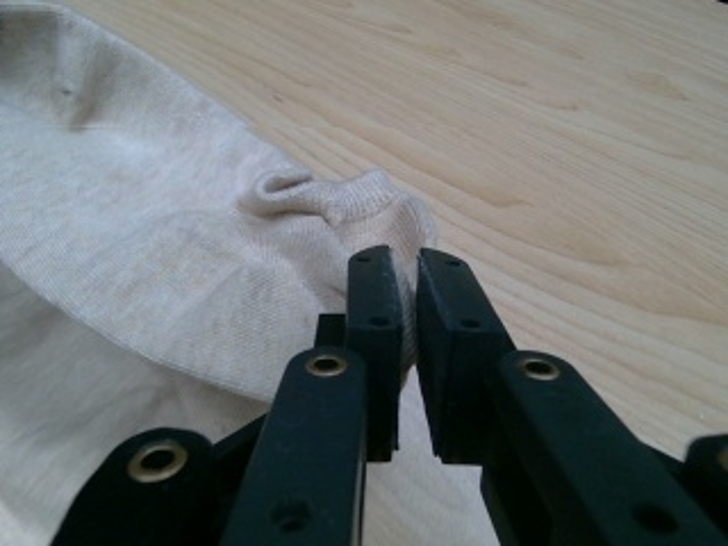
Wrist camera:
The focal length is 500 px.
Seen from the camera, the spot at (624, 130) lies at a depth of 27.4 centimeters.
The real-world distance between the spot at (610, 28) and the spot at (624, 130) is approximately 13.1 centimeters.
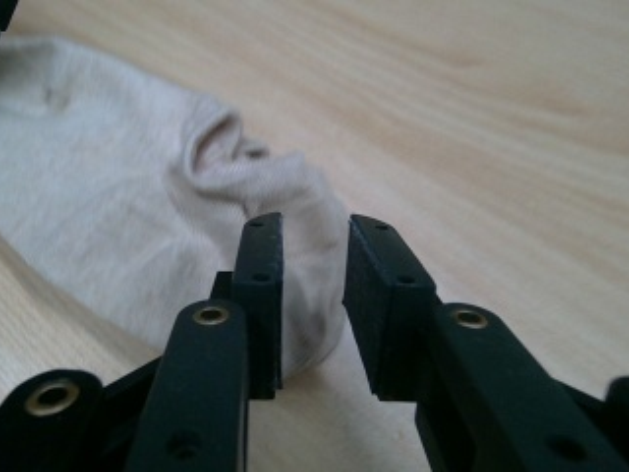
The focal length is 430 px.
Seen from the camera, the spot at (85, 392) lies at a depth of 5.6 centimeters.
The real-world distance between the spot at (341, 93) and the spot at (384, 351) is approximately 14.7 centimeters.
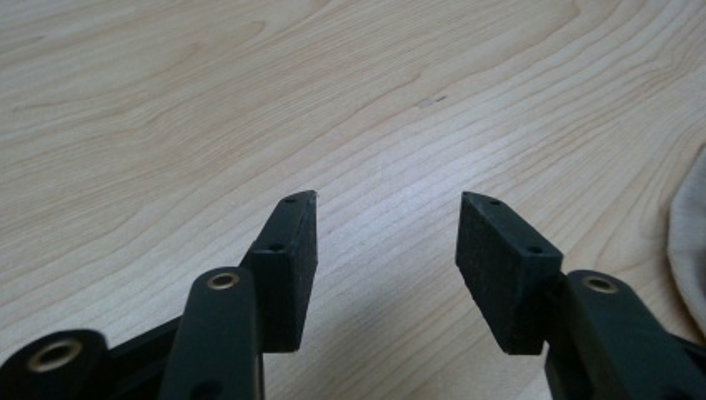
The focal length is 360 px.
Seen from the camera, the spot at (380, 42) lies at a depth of 21.7 centimeters.
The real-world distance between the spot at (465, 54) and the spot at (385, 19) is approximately 5.7 centimeters.
